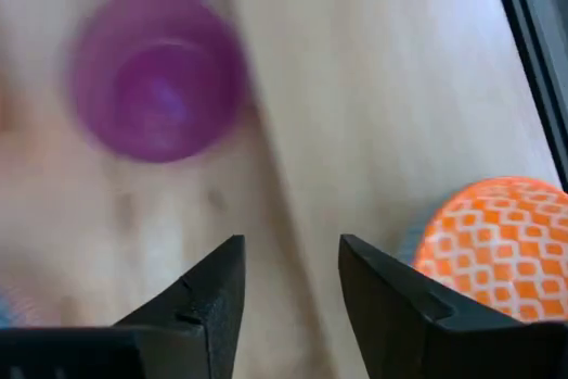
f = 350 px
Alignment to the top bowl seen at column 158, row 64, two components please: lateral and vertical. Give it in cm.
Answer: left: 9.6 cm and up: 5.5 cm
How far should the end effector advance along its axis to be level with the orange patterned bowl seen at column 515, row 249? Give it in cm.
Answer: 6.3 cm
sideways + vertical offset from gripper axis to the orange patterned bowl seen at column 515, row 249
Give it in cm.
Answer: right: 11.7 cm and down: 3.3 cm
